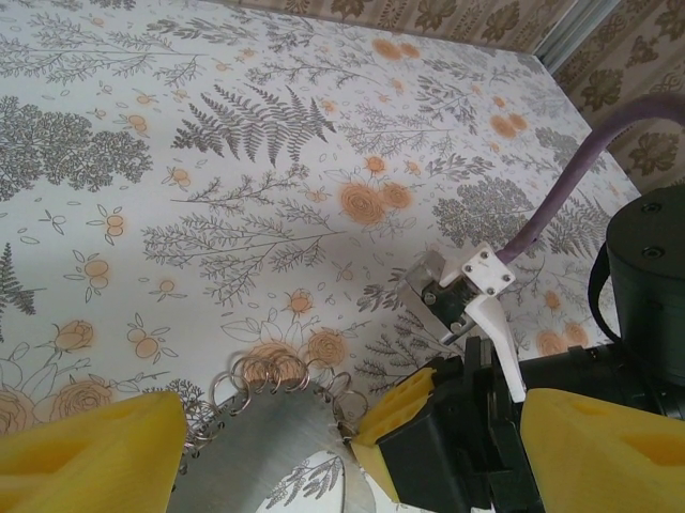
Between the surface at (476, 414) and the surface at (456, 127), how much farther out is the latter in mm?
306 mm
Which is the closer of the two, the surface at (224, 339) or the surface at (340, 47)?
The surface at (224, 339)
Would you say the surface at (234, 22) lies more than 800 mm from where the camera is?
No
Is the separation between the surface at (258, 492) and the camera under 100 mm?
No
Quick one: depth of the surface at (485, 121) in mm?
538 mm
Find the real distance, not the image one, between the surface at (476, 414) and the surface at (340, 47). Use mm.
444 mm
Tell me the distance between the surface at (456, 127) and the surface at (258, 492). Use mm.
436 mm
